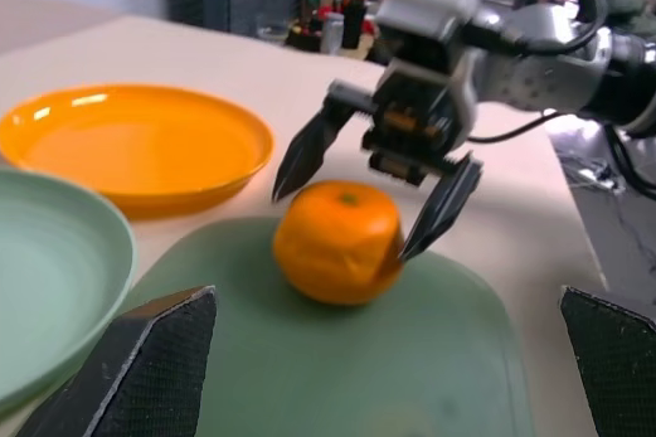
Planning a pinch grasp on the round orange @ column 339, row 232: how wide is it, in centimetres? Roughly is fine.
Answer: 7
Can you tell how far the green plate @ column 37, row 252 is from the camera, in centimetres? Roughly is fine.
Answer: 27
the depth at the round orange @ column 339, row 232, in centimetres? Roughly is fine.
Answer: 25
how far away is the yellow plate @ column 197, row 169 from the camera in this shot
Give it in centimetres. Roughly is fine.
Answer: 38
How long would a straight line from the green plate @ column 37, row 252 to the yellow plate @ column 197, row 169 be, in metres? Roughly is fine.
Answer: 0.14
